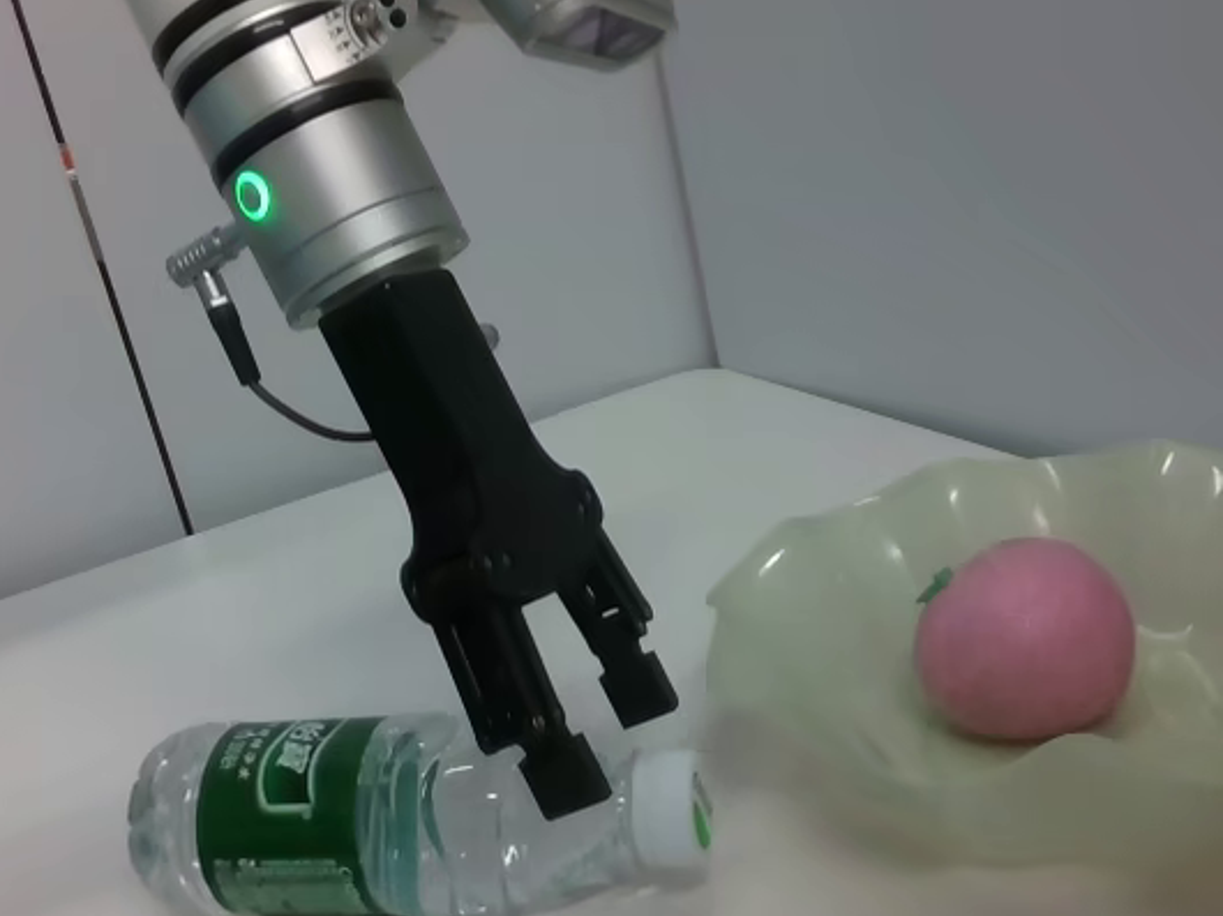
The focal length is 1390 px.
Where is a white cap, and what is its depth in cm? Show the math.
Pixel: (672, 811)
Opposite edges: (671, 751), (671, 871)
Apparent size = 871 − 751 = 120 px
True size ≈ 3.4 cm
Distance = focal length × true size ÷ apparent size = 1390 × 3.4 ÷ 120 = 39.4 cm
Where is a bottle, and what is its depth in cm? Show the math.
Pixel: (363, 815)
Opposite edges: (128, 819), (709, 819)
Apparent size = 709 − 128 = 581 px
True size ≈ 18.1 cm
Distance = focal length × true size ÷ apparent size = 1390 × 18.1 ÷ 581 = 43.3 cm
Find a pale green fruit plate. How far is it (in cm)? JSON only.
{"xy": [815, 612], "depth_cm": 49.2}
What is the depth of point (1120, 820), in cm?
35.4
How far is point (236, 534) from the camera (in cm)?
81.3
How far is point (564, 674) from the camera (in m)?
0.560
